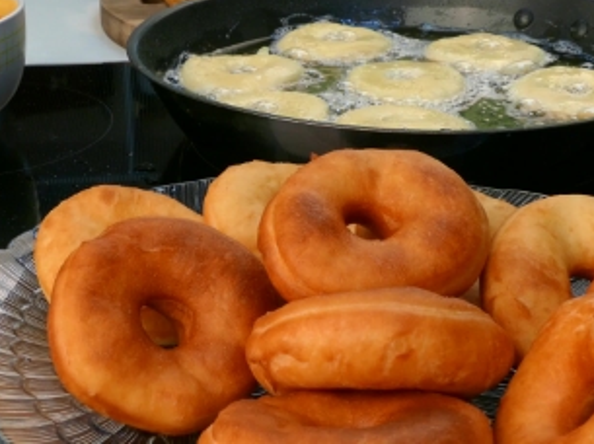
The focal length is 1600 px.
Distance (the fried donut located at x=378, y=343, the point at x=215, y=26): 43.6 centimeters.
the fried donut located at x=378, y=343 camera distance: 54.8 centimeters.
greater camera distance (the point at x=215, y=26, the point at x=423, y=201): The point at x=215, y=26.
